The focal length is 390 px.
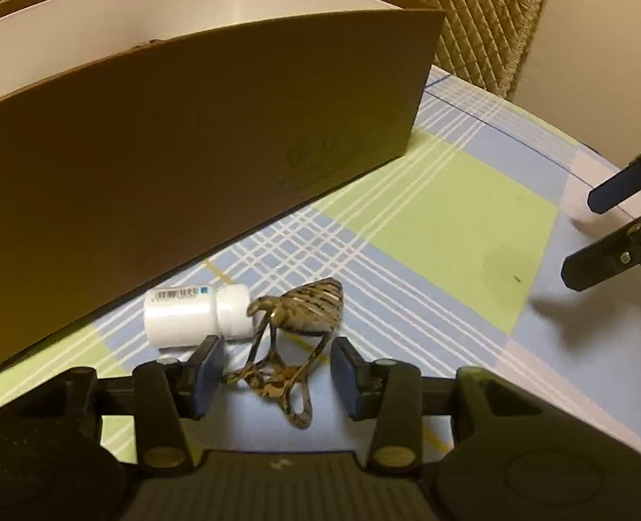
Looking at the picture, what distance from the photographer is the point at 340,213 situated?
9.47 inches

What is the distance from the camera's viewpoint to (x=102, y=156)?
121 mm

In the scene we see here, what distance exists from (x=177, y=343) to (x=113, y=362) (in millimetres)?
36

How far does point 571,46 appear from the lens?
61.3 cm

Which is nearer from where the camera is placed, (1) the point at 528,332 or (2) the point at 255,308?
(2) the point at 255,308

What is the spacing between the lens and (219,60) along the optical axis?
0.423 feet

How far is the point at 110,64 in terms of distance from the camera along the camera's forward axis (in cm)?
10.0

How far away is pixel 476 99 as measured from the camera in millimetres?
383

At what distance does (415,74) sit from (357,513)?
0.24 metres

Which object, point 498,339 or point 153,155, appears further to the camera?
point 498,339

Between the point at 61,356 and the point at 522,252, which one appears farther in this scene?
the point at 522,252

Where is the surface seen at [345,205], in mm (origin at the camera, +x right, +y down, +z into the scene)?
(16, -35, 246)

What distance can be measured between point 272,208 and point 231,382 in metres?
0.10

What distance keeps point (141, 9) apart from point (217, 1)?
84 mm

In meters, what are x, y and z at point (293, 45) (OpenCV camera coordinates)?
(-0.009, -0.091, 0.148)

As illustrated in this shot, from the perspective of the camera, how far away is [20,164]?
98 millimetres

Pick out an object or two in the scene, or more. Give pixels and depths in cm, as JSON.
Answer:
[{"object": "quilted chair", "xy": [472, 3], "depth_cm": 65.4}, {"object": "small white pill bottle", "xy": [196, 311], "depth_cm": 15.6}, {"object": "brown box", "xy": [129, 167], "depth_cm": 13.3}]

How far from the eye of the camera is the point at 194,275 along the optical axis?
0.20m
